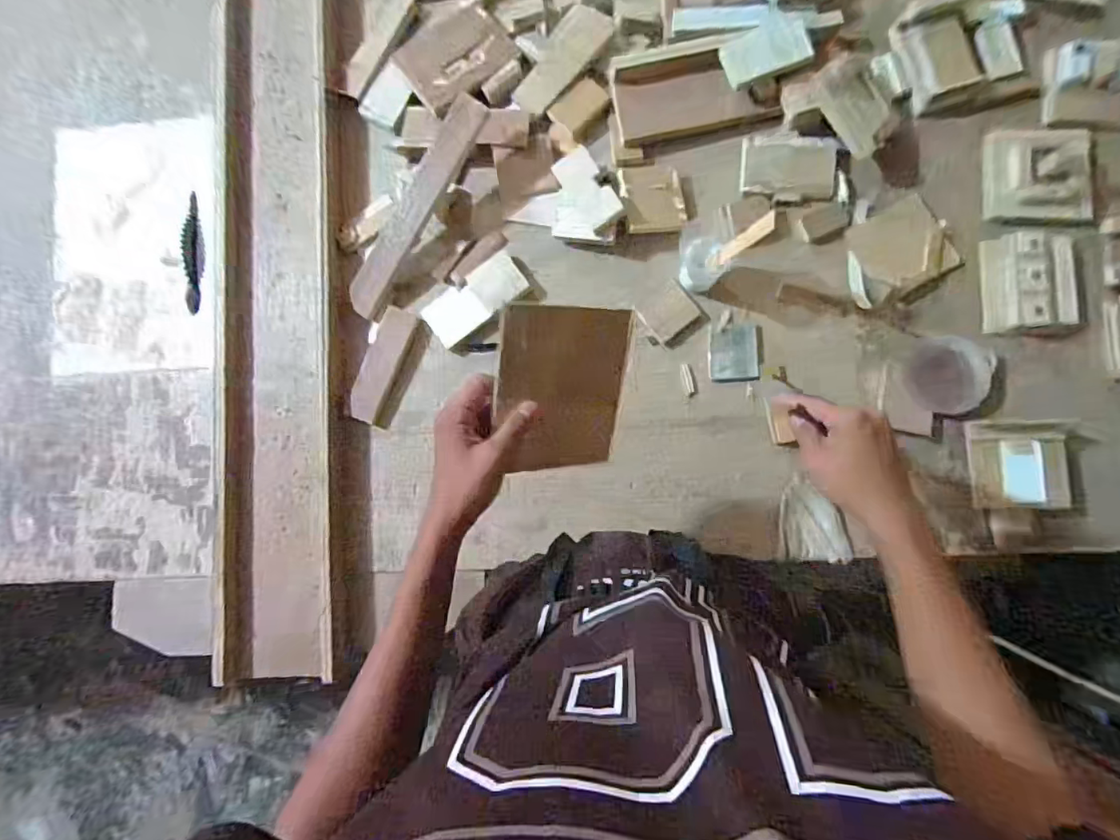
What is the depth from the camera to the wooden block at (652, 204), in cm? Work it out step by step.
Edges: (620, 195), (684, 195)
True span parallel to the image plane: about 8.2 cm
Apparent span = 684 - 620 = 64 px
Focal length: about 520 px
Depth = focal length * true span / apparent span = 520 * 8.2 / 64 = 66.6 cm
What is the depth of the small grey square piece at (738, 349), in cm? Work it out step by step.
Edges: (735, 322), (735, 382)
True span parallel to the image plane: about 7.6 cm
Apparent span = 382 - 322 = 60 px
Depth = focal length * true span / apparent span = 520 * 7.6 / 60 = 65.9 cm
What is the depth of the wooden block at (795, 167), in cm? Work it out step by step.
Edges: (739, 167), (837, 167)
True span parallel to the image plane: about 12.9 cm
Apparent span = 837 - 739 = 98 px
Depth = focal length * true span / apparent span = 520 * 12.9 / 98 = 68.4 cm
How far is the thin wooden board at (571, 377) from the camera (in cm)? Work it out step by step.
Edges: (558, 304), (558, 468)
True span parallel to the image plane: about 15.1 cm
Apparent span = 468 - 304 = 164 px
Depth = focal length * true span / apparent span = 520 * 15.1 / 164 = 47.9 cm
